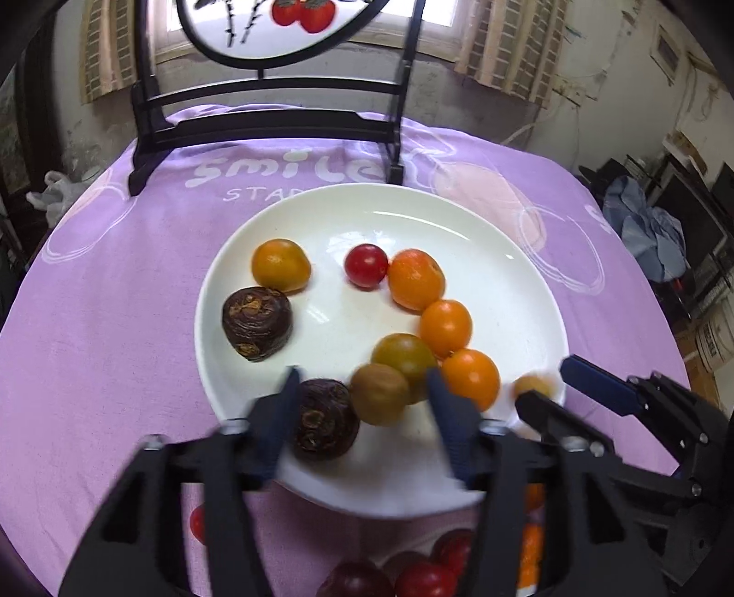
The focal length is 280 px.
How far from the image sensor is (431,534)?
0.388 ft

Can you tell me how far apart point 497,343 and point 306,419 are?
148 mm

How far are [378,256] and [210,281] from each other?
0.372 ft

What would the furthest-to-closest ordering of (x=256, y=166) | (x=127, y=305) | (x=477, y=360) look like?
(x=256, y=166) → (x=127, y=305) → (x=477, y=360)

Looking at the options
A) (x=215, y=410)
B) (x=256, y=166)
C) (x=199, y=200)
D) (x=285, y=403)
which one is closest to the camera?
(x=285, y=403)

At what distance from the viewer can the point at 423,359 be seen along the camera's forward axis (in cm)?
14.3

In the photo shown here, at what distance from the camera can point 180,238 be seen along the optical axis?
0.695 ft

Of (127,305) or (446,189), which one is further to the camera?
(446,189)

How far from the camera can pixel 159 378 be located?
145 millimetres

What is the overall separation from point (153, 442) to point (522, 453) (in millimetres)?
110

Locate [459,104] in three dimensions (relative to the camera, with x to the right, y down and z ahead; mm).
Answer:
(328, -684, 788)

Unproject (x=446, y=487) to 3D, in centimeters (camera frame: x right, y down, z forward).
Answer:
(4.1, 9.6, 11.7)

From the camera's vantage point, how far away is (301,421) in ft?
0.407

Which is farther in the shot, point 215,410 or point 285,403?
point 215,410

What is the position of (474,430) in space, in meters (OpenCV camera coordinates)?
(0.033, 0.039, 0.074)

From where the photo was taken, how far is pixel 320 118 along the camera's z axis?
30.0 centimetres

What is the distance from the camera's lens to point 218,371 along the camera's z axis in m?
0.135

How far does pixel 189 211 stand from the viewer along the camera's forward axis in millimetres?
233

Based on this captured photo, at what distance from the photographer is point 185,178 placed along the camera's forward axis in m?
0.272

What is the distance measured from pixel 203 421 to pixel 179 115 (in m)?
0.527

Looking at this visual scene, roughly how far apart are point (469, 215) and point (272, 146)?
0.269 metres

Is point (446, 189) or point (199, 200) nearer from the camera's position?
point (199, 200)

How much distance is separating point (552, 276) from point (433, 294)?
17.6cm
